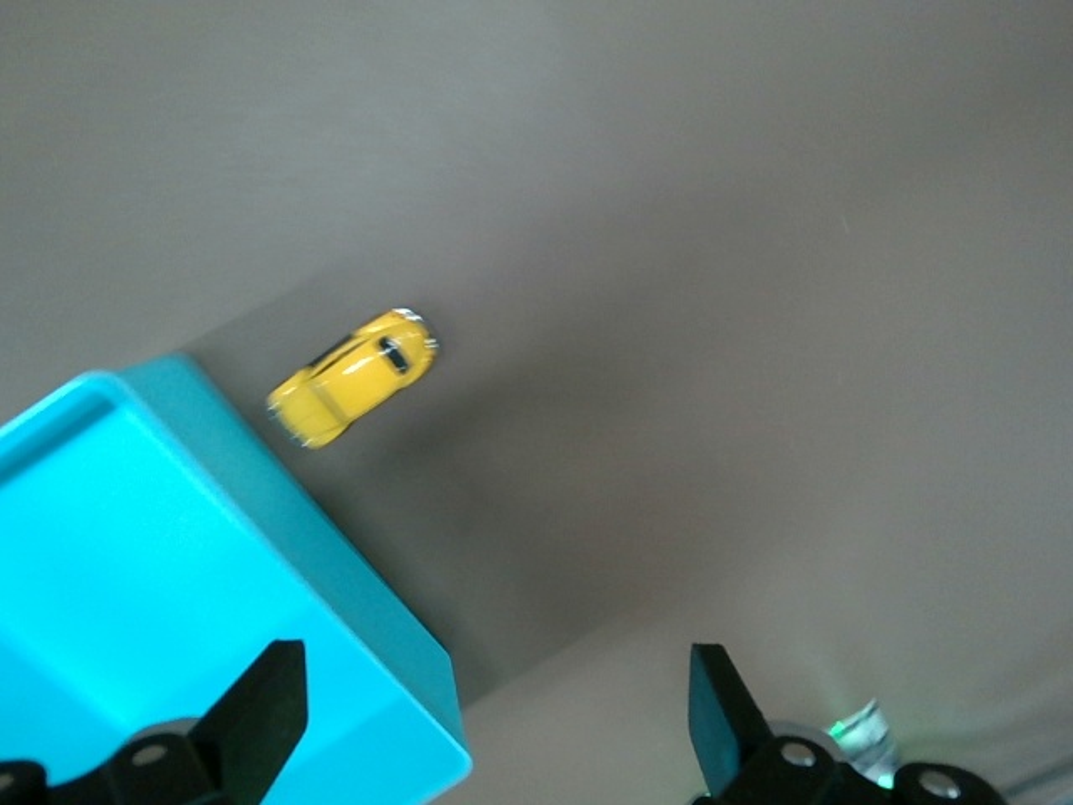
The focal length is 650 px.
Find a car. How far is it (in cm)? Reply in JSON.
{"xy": [351, 378], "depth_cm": 35.8}
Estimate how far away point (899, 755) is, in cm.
55.8
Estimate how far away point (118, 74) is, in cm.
32.1
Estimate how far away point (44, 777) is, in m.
0.099
